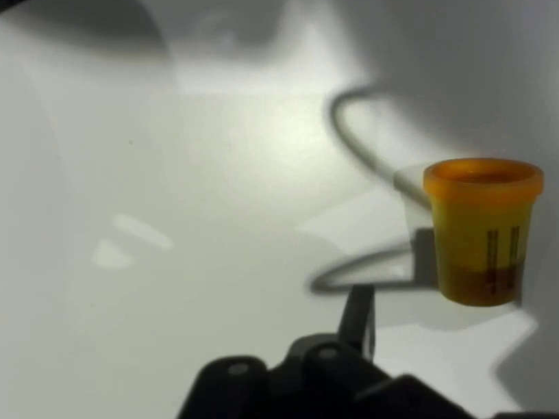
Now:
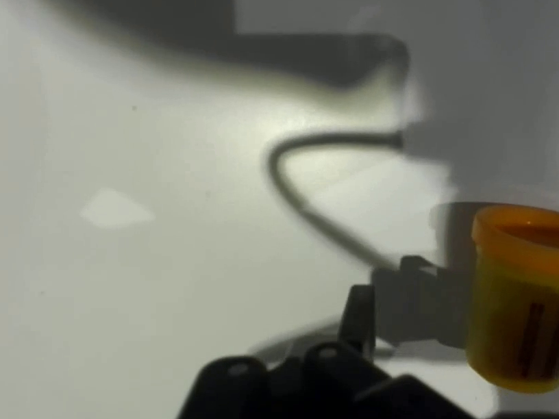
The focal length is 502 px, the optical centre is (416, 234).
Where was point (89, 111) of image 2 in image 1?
[98, 153]
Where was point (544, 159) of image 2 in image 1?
[479, 114]
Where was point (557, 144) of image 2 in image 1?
[487, 99]
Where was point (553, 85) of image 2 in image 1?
[472, 49]
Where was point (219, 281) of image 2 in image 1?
[232, 273]
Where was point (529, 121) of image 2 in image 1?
[459, 84]
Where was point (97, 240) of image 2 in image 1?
[127, 258]
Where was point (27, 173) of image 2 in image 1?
[60, 214]
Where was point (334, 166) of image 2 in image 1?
[304, 156]
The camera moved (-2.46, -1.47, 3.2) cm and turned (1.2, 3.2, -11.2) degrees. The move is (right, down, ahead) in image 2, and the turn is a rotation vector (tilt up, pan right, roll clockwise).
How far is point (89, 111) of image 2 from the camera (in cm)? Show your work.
Match in image 1: (98, 153)
Lens distortion: small
Corrected for the turn = (98, 153) rotated by (-1.2, -3.2, 11.2) degrees = (81, 96)
Disparity in y = 96 - 111 = -15 px
Pixels from centre = 96 - 234 = -138 px
Depth = (focal length * move down - pixels from centre * move ahead) / disparity = (502 * (-1.47) - (-138) * 3.2) / (-15) = (-737.94 - (-441.6)) / (-15) = -296.34 / (-15) = 19.8 cm
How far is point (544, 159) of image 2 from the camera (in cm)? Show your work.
Match in image 1: (479, 114)
Lens distortion: small
Corrected for the turn = (479, 114) rotated by (-1.2, -3.2, 11.2) degrees = (471, 137)
Disparity in x = 471 - 544 = -73 px
Pixels from centre = 471 - 416 = 55 px
Depth = (focal length * move right - pixels from centre * move ahead) / disparity = (502 * (-2.46) - 55 * 3.2) / (-73) = (-1234.92 - 176) / (-73) = -1410.92 / (-73) = 19.3 cm
